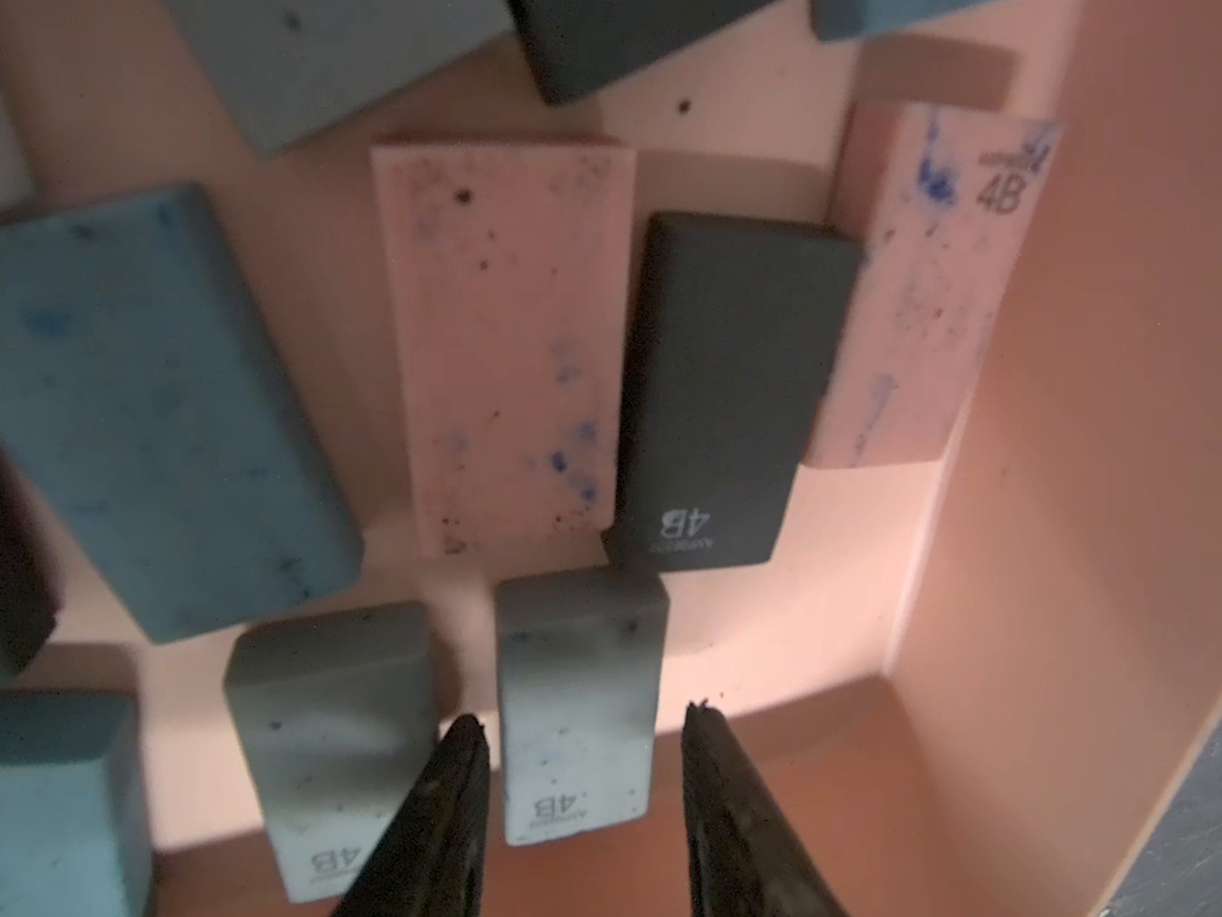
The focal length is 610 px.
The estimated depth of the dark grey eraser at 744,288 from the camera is 6.9 centimetres.
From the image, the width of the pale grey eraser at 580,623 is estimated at 2.4 centimetres.
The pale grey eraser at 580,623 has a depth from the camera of 8.4 centimetres.
